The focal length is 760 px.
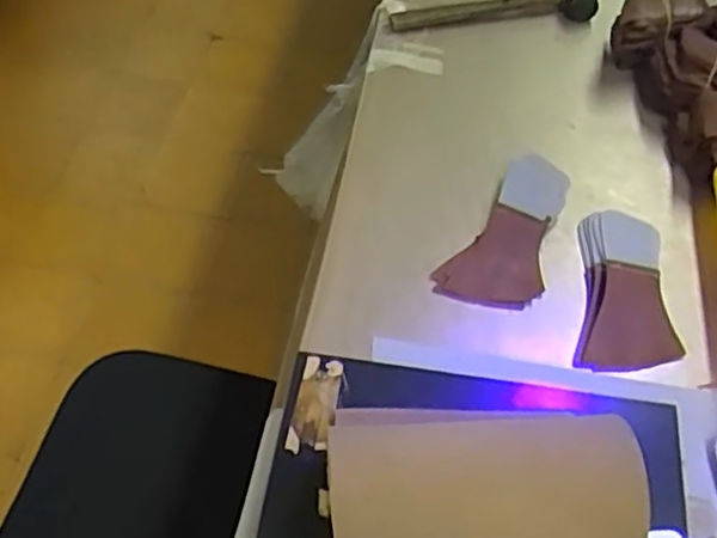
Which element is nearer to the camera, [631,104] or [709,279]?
[709,279]

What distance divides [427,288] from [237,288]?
90.0 cm

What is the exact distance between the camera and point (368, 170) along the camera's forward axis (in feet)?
2.554

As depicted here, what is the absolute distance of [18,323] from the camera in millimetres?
1538

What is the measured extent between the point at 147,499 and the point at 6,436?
27.19 inches

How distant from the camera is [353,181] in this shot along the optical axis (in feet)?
2.539

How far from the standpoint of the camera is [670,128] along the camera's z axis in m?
0.795

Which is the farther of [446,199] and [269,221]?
[269,221]

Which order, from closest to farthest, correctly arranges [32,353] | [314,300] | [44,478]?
[314,300] < [44,478] < [32,353]

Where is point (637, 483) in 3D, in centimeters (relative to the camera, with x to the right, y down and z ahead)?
(17.4, 13.3, 47.3)

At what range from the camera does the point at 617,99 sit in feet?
2.741

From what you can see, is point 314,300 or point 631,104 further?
point 631,104

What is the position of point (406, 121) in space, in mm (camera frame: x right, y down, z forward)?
(52, -158, 815)

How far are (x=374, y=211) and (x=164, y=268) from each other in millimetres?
959

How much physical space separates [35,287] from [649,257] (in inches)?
51.27

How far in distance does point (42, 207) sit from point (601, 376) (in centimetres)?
142.3

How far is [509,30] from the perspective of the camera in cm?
90.3

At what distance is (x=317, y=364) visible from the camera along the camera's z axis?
61.9 centimetres

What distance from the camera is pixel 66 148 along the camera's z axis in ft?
6.129

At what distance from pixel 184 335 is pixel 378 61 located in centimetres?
84.6

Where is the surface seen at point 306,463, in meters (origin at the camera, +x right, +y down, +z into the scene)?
(-0.039, 0.146, 0.574)

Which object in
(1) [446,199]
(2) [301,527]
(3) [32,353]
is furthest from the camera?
(3) [32,353]

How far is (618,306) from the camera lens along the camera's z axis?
666 millimetres
